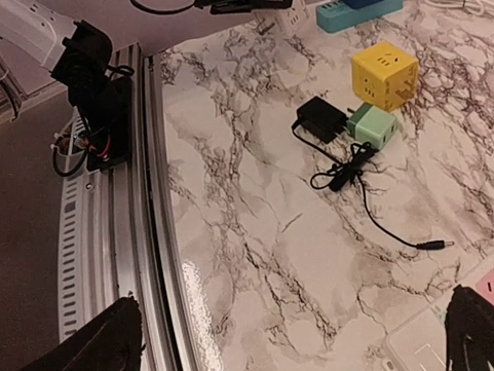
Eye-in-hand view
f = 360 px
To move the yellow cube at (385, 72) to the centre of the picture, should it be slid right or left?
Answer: left
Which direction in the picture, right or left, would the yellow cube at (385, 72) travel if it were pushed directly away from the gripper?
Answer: right
